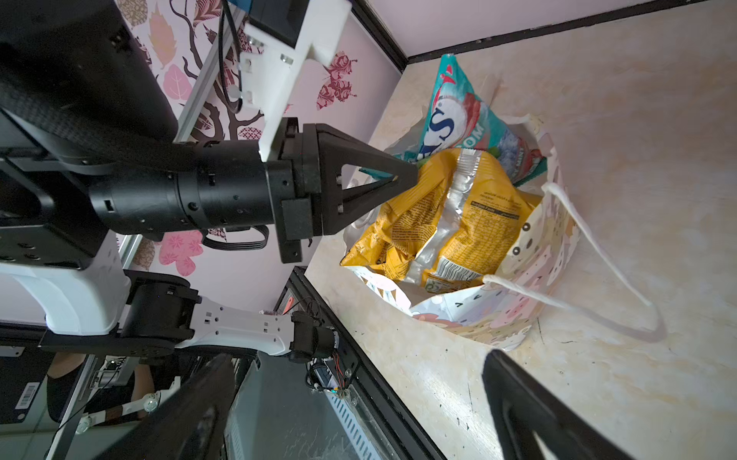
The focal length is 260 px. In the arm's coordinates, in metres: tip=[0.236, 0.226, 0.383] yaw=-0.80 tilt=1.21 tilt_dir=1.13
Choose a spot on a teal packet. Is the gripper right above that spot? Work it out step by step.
Teal packet: at (450, 115)
Where the gripper would land: (561, 392)
Error right in the picture ≈ 0.044 m, after correcting for the viewing angle (in raw pixels, the point is left of the landing spot)
Error up in the picture ≈ 0.153 m
Picture right, in the arm's axes = (cos(yaw), sin(yaw)) = (cos(-0.80), sin(-0.80)) = (0.697, -0.717)
Picture up, in the arm's axes = (-sin(yaw), cos(yaw)) = (0.717, 0.697)
Move = error right * picture right + error up * picture up = 0.044 * (0.697, -0.717) + 0.153 * (0.717, 0.697) = (0.140, 0.075) m
Goal = tip + move = (0.236, 0.226) + (0.140, 0.075) = (0.376, 0.301) m
Length of the move = sqrt(0.140^2 + 0.075^2) = 0.159 m
Lined up (within 0.02 m)? 0.159 >= 0.02, so no
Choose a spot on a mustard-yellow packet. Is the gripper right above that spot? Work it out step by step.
Mustard-yellow packet: at (438, 215)
Where the gripper would land: (561, 392)
Error right in the picture ≈ 0.004 m
Error up in the picture ≈ 0.110 m
Picture right, in the arm's axes = (cos(yaw), sin(yaw)) = (cos(-0.80), sin(-0.80)) = (0.697, -0.717)
Picture up, in the arm's axes = (-sin(yaw), cos(yaw)) = (0.717, 0.697)
Move = error right * picture right + error up * picture up = 0.004 * (0.697, -0.717) + 0.110 * (0.717, 0.697) = (0.082, 0.074) m
Goal = tip + move = (0.236, 0.226) + (0.082, 0.074) = (0.318, 0.300) m
Length of the move = sqrt(0.082^2 + 0.074^2) = 0.110 m
Lined up (within 0.02 m)? 0.110 >= 0.02, so no
